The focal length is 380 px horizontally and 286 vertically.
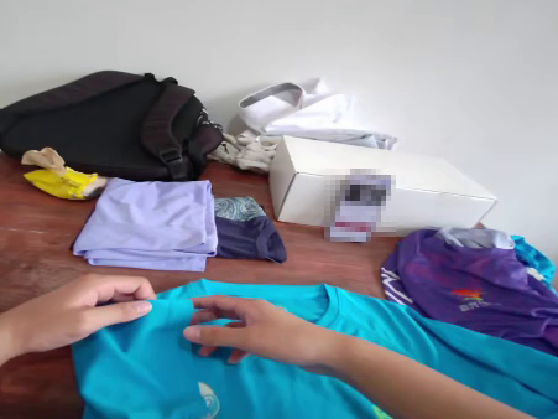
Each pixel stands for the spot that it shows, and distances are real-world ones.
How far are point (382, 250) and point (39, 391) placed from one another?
0.524m

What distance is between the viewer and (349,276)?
553 mm

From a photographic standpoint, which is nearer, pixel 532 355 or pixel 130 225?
pixel 532 355

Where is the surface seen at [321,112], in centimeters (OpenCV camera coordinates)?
(9.4, -29.9, 92.4)

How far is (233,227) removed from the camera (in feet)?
1.918

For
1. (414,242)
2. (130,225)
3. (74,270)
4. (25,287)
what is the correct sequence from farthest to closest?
(414,242) → (130,225) → (74,270) → (25,287)

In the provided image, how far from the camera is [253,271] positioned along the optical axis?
0.513 m

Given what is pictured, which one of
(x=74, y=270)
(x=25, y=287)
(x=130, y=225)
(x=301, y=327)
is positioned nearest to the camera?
(x=301, y=327)

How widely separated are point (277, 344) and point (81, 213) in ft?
1.370

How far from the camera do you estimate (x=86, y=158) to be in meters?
0.632

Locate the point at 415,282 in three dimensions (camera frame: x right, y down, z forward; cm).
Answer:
(18.9, 13.7, 56.3)

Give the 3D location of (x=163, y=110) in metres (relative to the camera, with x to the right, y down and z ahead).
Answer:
(-0.236, -0.264, 0.760)

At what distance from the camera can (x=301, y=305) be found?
1.553 feet

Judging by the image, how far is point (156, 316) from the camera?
33.9 cm

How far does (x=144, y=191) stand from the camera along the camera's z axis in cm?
60.1

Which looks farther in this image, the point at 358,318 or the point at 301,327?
the point at 358,318

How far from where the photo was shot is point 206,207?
60.9 centimetres

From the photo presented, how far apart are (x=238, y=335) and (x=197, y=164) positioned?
436mm

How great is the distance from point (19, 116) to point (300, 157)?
1.678 ft

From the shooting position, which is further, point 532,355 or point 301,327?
point 532,355

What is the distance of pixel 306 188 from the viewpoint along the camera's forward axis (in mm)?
617

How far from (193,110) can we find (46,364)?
661 mm

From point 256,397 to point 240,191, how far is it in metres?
0.518
